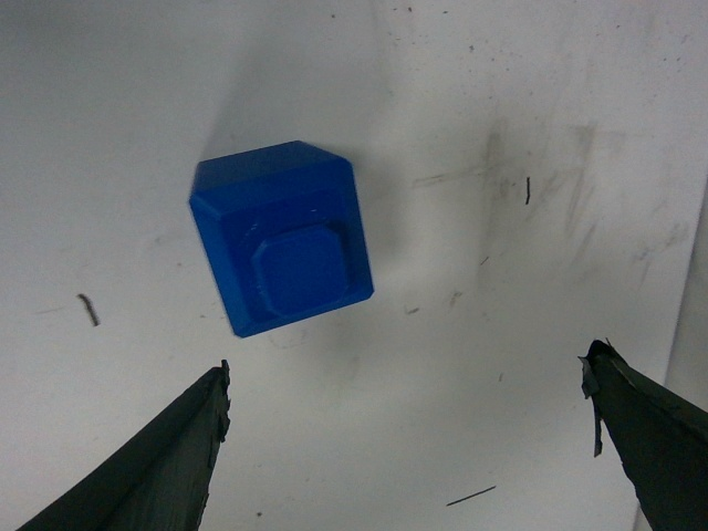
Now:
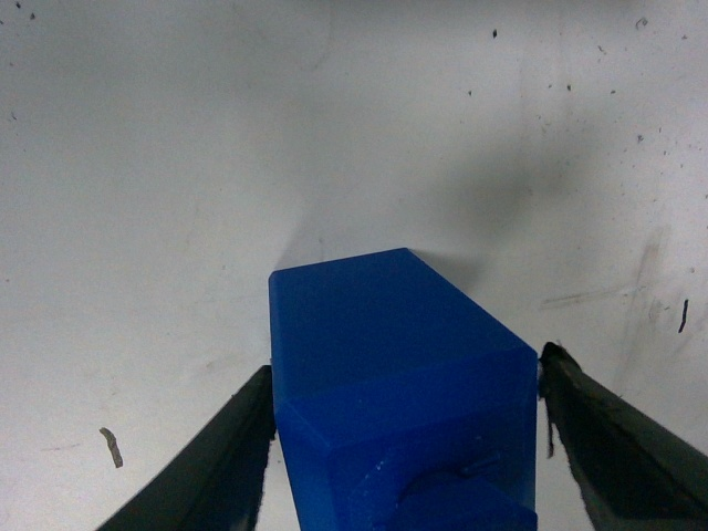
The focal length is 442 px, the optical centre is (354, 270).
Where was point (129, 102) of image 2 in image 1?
[69, 31]
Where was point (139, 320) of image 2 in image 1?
[98, 205]
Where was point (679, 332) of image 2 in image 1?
[526, 204]
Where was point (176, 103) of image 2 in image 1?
[106, 31]
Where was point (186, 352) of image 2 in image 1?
[138, 230]
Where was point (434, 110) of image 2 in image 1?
[307, 30]
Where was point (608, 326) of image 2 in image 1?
[469, 200]
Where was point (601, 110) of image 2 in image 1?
[438, 26]
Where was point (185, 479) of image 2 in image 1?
on the gripper
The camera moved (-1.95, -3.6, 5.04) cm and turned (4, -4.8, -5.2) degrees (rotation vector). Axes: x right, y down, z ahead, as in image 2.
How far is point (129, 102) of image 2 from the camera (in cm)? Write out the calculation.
Match in image 1: (69, 31)
Lens distortion: small
Without the rotation = (69, 31) rotated by (-4, 4.8, 5.2) degrees = (147, 58)
Parallax in y = 58 − 102 = -44 px
Pixels from centre = 58 − 270 = -212 px
Depth = (focal length × move down − pixels from centre × move ahead) ÷ parallax = (442 × (-3.6) − (-212) × 5.04) ÷ (-44) = (-1591.2 − (-1068.48)) ÷ (-44) = -522.72 ÷ (-44) = 11.9 cm
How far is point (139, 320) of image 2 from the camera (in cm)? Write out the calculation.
Match in image 1: (98, 205)
Lens distortion: small
Without the rotation = (98, 205) rotated by (-4, 4.8, 5.2) degrees = (152, 218)
Parallax in y = 218 − 320 = -102 px
Pixels from centre = 218 − 270 = -52 px
Depth = (focal length × move down − pixels from centre × move ahead) ÷ parallax = (442 × (-3.6) − (-52) × 5.04) ÷ (-102) = (-1591.2 − (-262.08)) ÷ (-102) = -1329.12 ÷ (-102) = 13.0 cm
